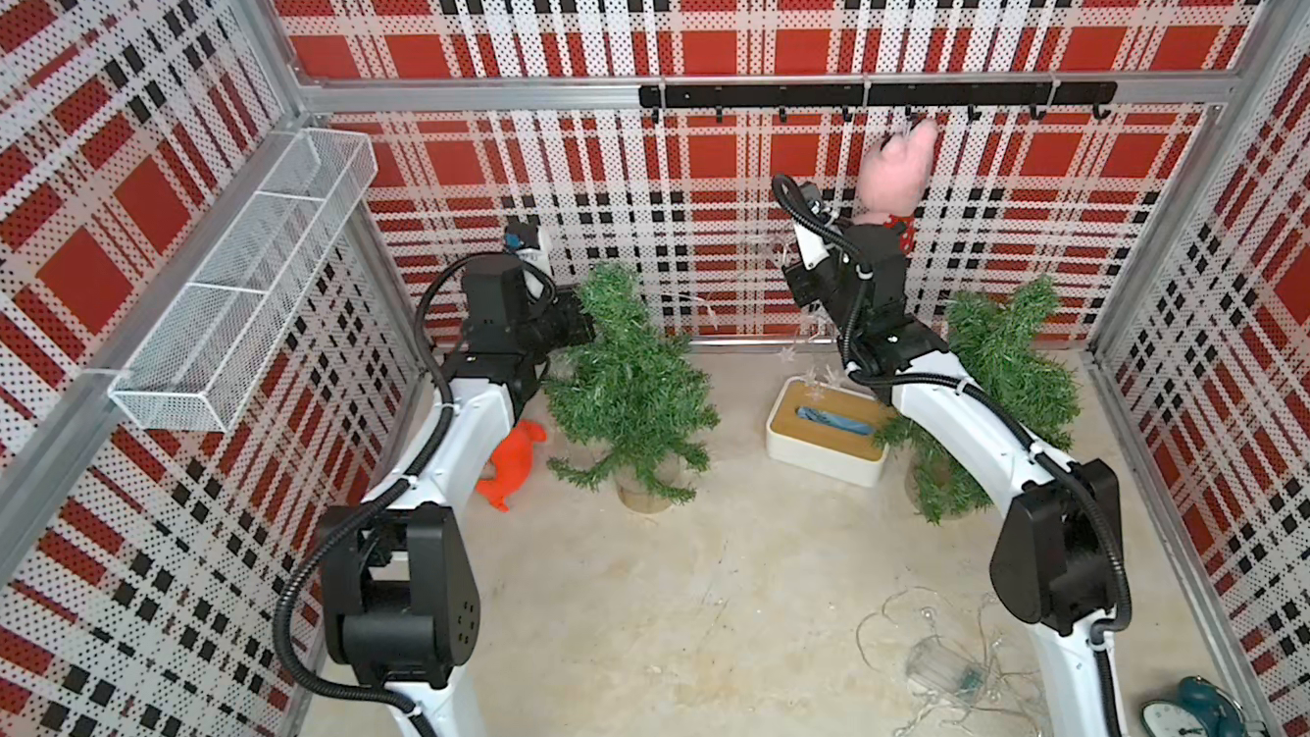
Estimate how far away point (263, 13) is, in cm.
82.9
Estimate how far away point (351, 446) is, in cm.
106.9
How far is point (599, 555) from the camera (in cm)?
98.8
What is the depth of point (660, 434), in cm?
86.9
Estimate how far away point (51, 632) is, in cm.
59.6
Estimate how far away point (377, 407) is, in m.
1.15
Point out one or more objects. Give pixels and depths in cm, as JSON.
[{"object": "teal alarm clock", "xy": [1196, 728], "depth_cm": 77.0}]
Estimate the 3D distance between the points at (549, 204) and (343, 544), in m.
0.69
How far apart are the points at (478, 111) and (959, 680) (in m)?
0.95
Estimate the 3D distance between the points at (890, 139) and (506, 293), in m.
0.52
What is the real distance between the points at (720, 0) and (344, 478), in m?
0.83
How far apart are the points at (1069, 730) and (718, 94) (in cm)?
79.5
